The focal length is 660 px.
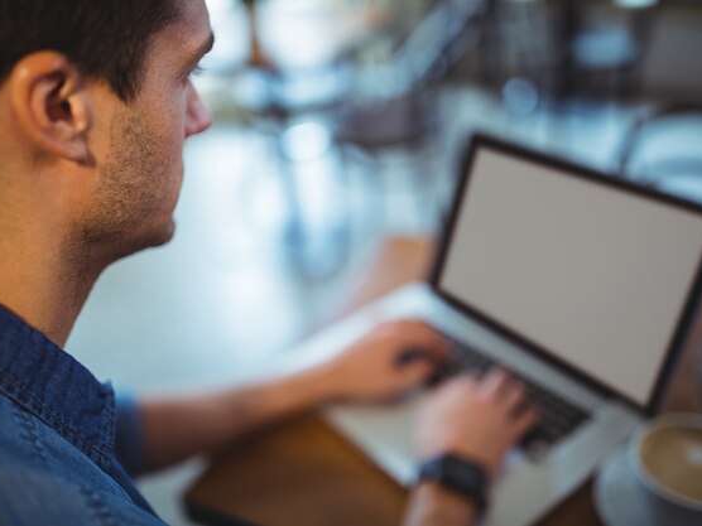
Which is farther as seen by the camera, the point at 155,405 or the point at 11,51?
the point at 155,405

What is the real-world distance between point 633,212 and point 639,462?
0.29 metres

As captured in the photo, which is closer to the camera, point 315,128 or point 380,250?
point 380,250

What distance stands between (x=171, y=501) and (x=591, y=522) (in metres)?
1.21

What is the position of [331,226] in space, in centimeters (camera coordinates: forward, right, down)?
(293, -9, -16)

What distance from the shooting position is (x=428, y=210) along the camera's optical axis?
3.00m

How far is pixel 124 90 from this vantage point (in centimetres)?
47

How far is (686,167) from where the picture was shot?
1.51m

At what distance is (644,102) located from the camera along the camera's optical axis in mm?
3913

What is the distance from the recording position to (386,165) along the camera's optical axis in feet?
11.1

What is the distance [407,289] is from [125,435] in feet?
1.66

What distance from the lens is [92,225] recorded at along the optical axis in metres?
0.50

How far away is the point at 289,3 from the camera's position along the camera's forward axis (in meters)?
3.35

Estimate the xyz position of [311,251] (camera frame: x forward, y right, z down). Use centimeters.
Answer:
(275, -17, -5)

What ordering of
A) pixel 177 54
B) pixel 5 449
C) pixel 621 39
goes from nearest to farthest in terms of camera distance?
1. pixel 5 449
2. pixel 177 54
3. pixel 621 39

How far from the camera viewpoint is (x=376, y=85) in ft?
11.4

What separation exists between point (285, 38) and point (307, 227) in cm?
81

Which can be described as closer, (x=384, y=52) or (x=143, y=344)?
(x=143, y=344)

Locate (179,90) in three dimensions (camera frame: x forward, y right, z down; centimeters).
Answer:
(52, -14, -14)

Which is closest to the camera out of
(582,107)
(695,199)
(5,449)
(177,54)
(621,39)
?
(5,449)

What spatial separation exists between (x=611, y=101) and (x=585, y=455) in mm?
3540

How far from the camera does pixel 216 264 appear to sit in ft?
8.98

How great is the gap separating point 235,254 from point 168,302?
0.41 metres
